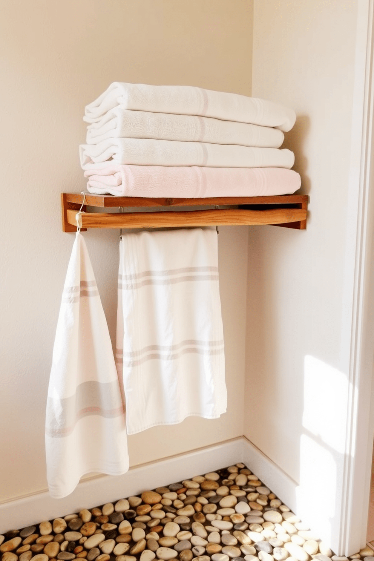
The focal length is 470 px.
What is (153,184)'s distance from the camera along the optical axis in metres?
1.12

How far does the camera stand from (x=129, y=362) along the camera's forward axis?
1.34 metres

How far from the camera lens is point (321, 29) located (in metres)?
1.29

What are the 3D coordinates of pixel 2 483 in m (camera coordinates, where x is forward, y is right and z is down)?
(1.42, -0.55, 0.61)

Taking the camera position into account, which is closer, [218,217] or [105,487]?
[218,217]

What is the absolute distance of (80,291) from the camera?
4.20 ft

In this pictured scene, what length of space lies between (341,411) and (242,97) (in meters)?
0.89

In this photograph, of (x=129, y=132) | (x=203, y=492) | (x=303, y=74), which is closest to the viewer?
(x=129, y=132)

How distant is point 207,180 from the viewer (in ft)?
3.89

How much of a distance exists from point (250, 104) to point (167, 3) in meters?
0.46

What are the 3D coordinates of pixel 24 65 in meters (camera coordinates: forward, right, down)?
(1.25, -0.43, -0.57)

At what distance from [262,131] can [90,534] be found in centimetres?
129

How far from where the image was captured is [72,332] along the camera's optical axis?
1251 mm

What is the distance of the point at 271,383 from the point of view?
1643 millimetres

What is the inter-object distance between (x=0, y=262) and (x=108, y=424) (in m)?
0.55

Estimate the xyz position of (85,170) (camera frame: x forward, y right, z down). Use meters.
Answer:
(1.32, -0.28, -0.31)

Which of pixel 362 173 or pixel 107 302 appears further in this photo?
pixel 107 302

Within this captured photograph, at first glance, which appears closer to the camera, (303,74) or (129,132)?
(129,132)

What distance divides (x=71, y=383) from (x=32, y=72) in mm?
839

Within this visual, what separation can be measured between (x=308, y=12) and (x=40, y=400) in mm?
1365

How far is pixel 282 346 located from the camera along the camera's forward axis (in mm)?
1569

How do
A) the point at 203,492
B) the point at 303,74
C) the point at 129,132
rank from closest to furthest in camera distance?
the point at 129,132, the point at 303,74, the point at 203,492

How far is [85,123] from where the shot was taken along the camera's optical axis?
1356 millimetres
